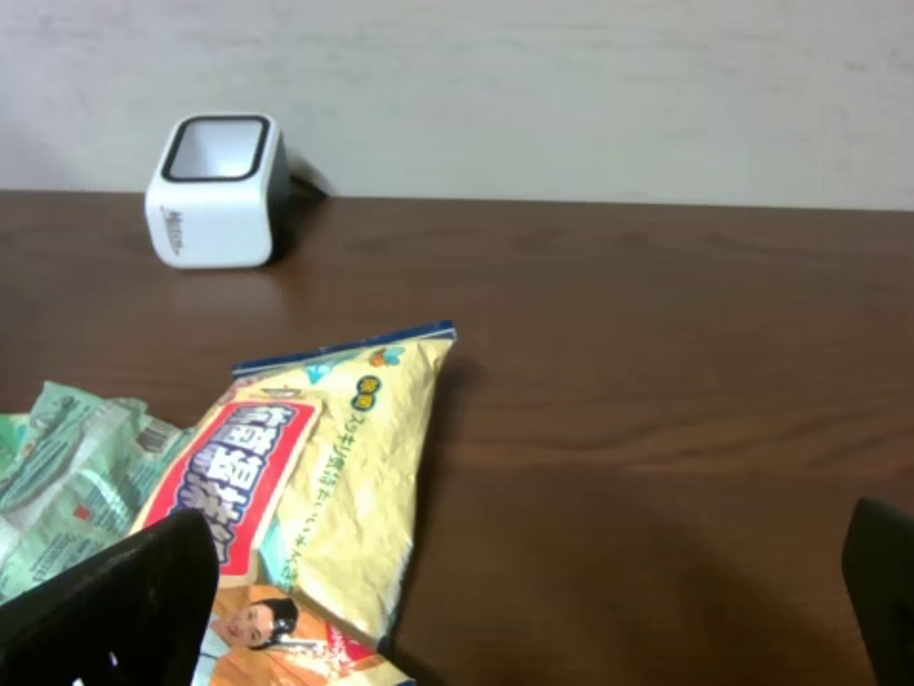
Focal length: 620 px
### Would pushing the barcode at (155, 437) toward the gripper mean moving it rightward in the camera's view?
yes

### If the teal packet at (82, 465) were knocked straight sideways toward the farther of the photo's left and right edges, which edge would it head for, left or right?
right

